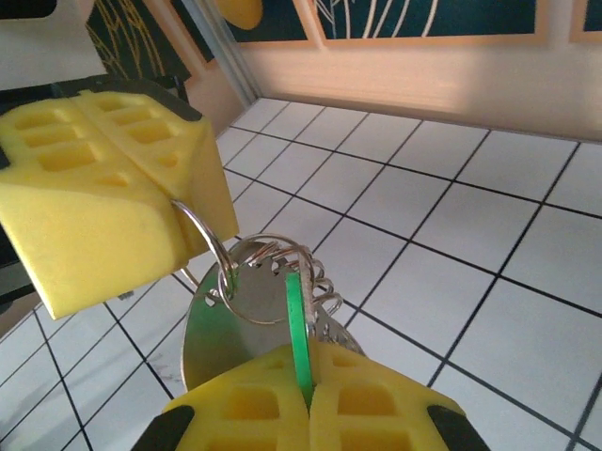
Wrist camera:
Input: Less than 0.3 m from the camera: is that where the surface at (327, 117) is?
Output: No
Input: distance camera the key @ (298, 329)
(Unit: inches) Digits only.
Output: 3
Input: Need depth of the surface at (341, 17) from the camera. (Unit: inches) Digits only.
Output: 21
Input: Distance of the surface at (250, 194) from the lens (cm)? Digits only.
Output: 60
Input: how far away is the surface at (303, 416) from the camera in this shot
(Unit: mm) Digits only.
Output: 60
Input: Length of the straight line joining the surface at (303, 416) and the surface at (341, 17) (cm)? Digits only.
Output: 59
